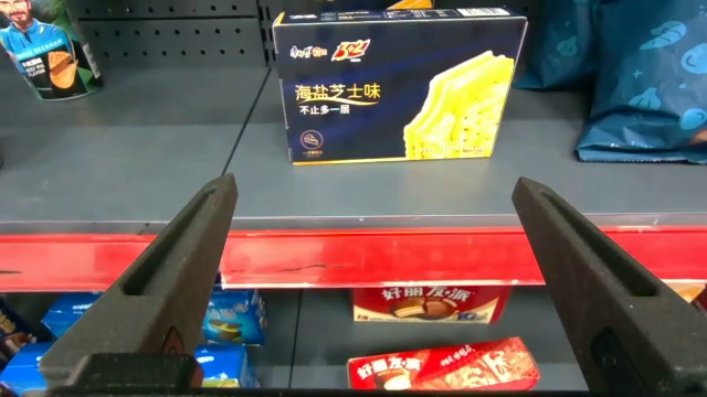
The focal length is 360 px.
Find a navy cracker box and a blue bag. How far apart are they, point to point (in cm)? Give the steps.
Navy cracker box: at (396, 75), depth: about 26.4 cm
Blue bag: at (646, 126), depth: about 27.4 cm
Offset in the image plane: about 19.7 cm
Depth offset = 27.4 - 26.4 = 1.0 cm
Straight-line distance = sqrt(offset in the image plane^2 + depth offset^2) = sqrt(19.7^2 + 1.0^2) = 19.7 cm
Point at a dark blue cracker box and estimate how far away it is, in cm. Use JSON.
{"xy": [229, 373], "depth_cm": 45.6}
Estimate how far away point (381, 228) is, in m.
0.248
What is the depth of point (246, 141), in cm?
32.0
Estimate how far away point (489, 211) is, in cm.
25.0
